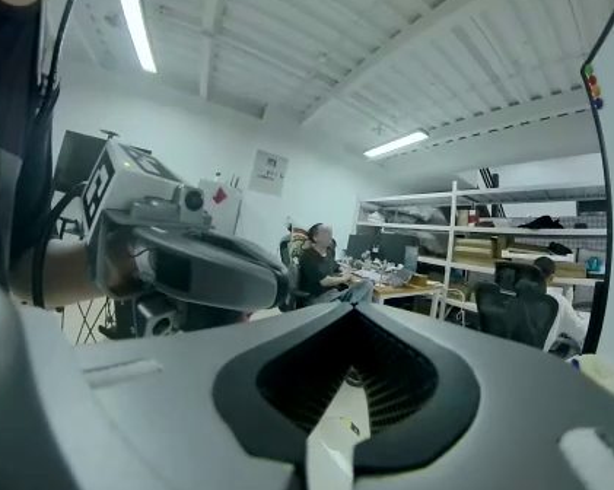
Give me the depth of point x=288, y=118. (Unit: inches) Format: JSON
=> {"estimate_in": 115.7}
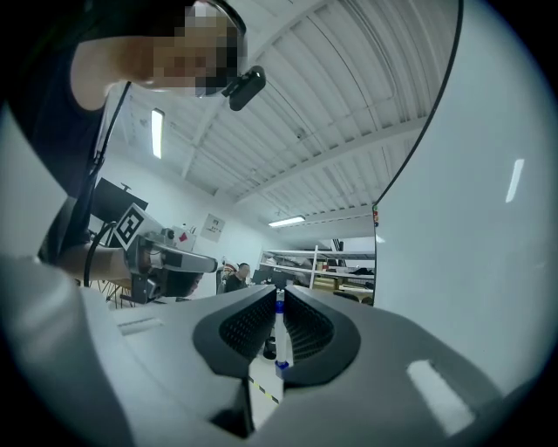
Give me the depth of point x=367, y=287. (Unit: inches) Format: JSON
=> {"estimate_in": 71.2}
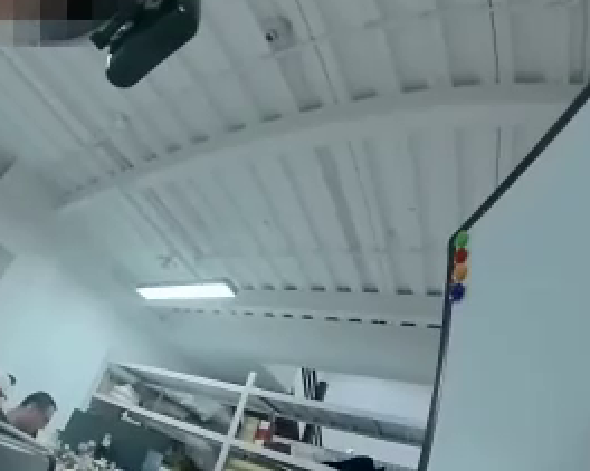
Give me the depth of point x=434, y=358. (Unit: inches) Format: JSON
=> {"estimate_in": 103.8}
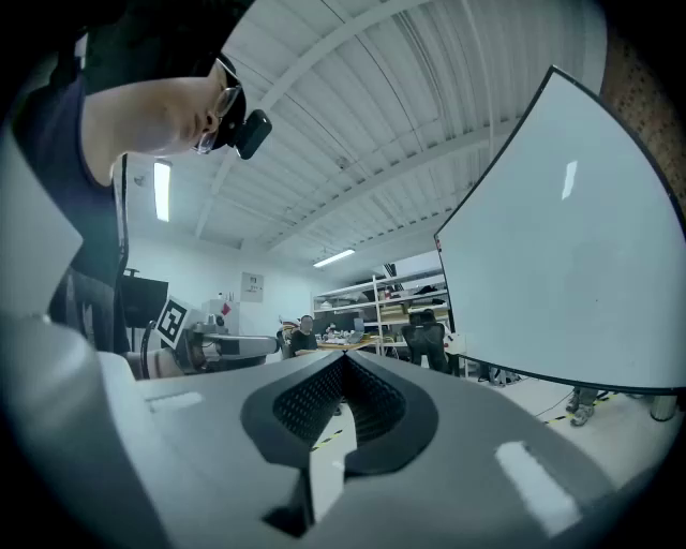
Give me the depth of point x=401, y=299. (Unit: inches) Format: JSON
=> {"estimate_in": 108.8}
